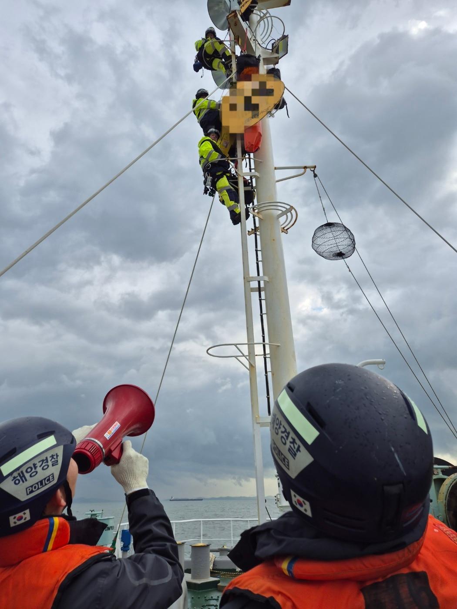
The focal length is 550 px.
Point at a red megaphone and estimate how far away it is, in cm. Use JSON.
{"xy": [115, 427], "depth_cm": 124.0}
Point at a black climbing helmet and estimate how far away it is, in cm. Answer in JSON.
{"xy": [351, 453], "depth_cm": 81.4}
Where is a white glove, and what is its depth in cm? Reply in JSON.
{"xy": [131, 470], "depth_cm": 114.4}
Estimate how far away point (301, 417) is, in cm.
85.3
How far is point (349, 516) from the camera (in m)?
0.814
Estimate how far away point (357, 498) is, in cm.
80.9
